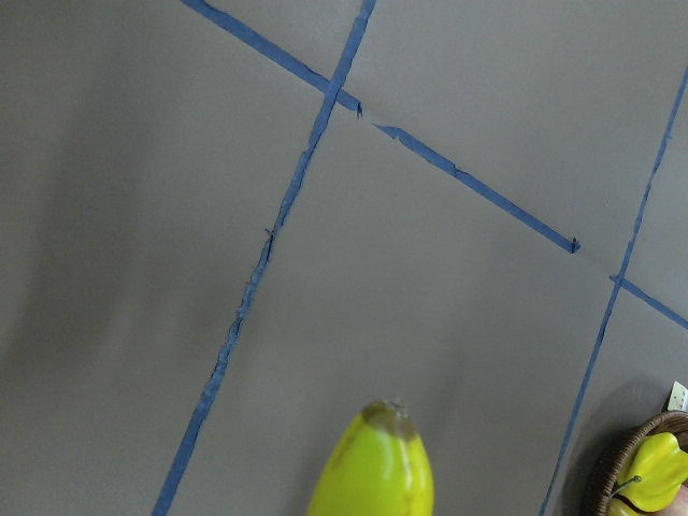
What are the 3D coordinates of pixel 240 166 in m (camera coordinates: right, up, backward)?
(-0.067, 0.061, -0.323)

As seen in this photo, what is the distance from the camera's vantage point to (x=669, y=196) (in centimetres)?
58.2

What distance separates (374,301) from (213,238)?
0.135 m

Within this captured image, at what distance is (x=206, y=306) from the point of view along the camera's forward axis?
1.058ft

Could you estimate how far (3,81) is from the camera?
0.256 metres

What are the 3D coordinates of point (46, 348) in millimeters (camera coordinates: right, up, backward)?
(-167, -49, -280)

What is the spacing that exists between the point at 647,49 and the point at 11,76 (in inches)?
22.89

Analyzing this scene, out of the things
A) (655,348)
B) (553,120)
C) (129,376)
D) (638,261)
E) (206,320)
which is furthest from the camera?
(655,348)

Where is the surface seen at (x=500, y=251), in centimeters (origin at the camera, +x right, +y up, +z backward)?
(14.1, 0.9, -45.1)

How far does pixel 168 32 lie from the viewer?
293mm

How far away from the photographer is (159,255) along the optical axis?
0.305 m

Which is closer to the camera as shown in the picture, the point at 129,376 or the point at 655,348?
the point at 129,376

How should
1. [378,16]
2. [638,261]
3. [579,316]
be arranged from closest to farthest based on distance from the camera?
[378,16], [579,316], [638,261]

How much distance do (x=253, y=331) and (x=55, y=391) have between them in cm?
12.0

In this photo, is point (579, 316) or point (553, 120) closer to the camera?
point (553, 120)

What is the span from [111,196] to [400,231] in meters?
0.208

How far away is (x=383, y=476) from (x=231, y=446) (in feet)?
0.726

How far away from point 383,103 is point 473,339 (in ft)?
0.718

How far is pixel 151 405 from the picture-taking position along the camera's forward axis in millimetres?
312

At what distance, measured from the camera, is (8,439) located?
27.4cm

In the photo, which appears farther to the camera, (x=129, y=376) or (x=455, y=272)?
(x=455, y=272)

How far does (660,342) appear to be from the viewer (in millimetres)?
606

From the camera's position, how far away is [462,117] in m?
0.412
